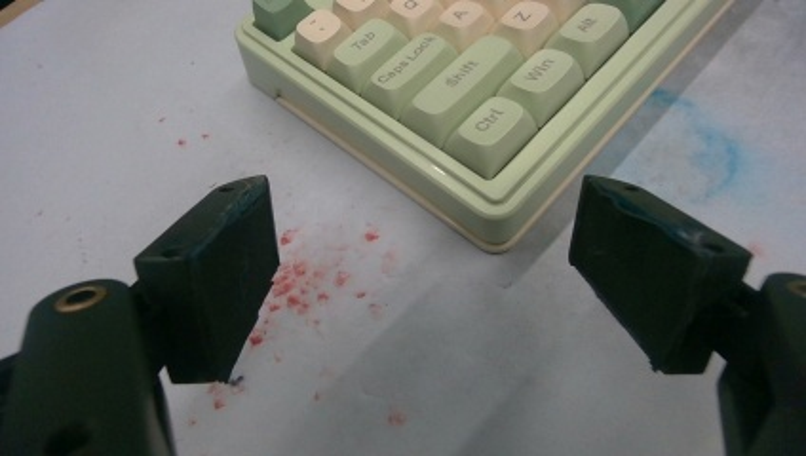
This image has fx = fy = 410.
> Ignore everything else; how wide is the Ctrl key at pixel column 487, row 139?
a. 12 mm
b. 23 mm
b
